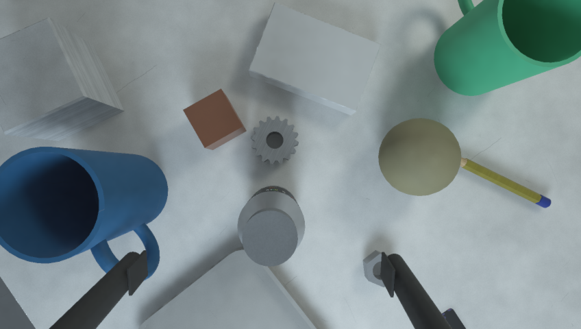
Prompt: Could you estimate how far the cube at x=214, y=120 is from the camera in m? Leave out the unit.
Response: 0.274

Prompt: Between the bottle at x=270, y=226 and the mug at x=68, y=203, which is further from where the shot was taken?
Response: mug

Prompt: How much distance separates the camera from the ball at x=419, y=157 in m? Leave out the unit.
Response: 0.253

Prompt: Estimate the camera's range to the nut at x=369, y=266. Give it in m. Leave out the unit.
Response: 0.299

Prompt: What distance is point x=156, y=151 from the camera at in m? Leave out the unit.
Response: 0.307

